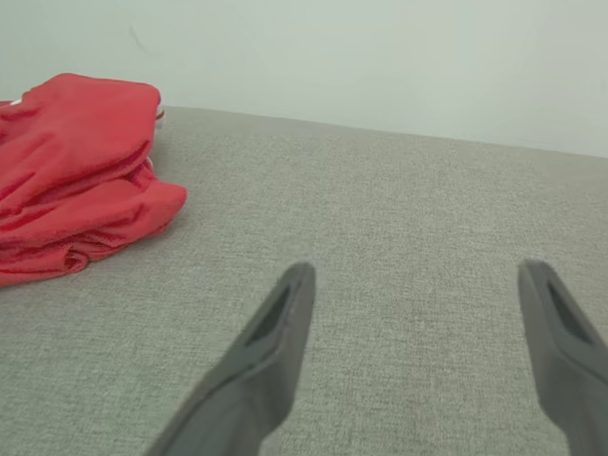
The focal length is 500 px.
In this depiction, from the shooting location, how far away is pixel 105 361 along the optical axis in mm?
231

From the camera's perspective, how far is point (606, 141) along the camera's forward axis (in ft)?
1.91

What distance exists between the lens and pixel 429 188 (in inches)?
13.65

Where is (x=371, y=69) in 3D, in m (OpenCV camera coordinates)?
(0.082, -0.187, 0.600)

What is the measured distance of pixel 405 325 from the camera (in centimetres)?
23.4

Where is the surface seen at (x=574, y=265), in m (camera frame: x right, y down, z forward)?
(0.158, 0.021, 0.268)

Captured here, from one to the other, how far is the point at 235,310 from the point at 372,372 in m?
0.07

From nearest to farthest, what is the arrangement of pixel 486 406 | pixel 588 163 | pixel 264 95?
pixel 486 406
pixel 588 163
pixel 264 95

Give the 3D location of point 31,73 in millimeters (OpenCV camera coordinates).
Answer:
(-319, -183, 681)

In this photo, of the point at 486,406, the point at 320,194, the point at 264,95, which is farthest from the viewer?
the point at 264,95

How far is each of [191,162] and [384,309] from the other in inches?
8.01

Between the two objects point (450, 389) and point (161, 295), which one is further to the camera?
point (161, 295)

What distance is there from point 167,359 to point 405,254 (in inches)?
5.22

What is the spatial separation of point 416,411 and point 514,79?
49.7 centimetres

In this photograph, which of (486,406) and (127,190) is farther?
(127,190)

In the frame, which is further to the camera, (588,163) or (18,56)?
(18,56)

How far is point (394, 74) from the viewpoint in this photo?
1.962ft

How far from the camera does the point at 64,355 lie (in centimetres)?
23.6

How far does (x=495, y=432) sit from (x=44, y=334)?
203 mm

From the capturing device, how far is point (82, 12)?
2.078ft

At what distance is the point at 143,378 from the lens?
0.22m

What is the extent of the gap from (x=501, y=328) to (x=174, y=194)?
0.19 metres

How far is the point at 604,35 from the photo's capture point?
52.8 cm
